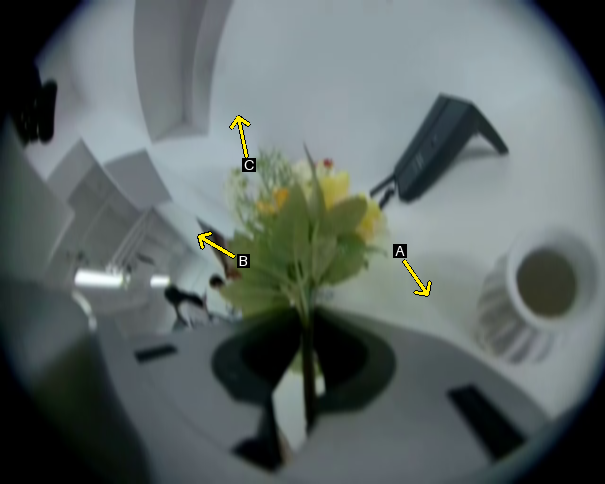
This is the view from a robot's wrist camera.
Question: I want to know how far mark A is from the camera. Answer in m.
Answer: 0.131 m.

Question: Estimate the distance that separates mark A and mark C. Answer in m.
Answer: 0.577 m.

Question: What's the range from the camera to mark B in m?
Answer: 1.560 m.

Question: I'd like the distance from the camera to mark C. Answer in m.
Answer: 0.323 m.

